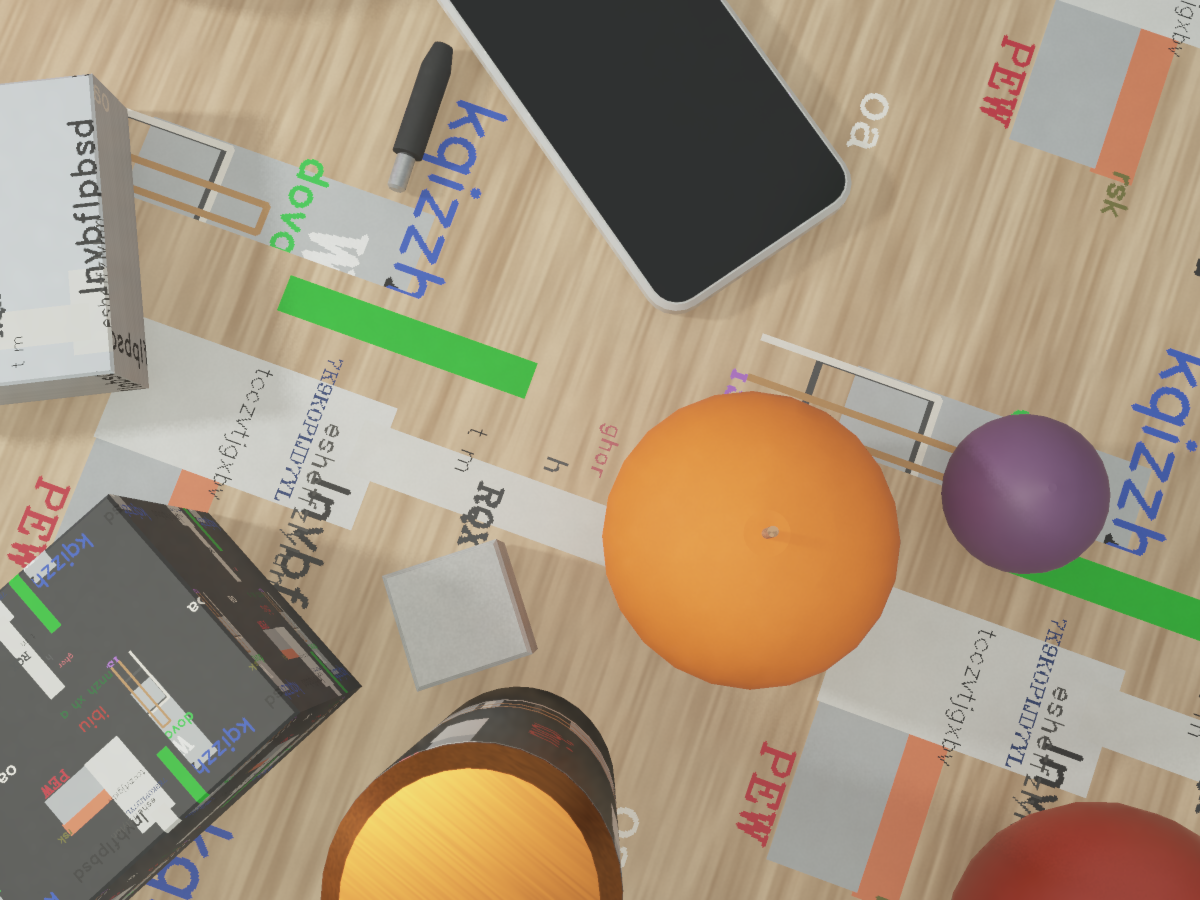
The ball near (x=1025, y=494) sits 31.7 cm from the camera.
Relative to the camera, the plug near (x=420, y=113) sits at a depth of 36.2 cm.
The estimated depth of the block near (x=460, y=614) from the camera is 32.4 cm.
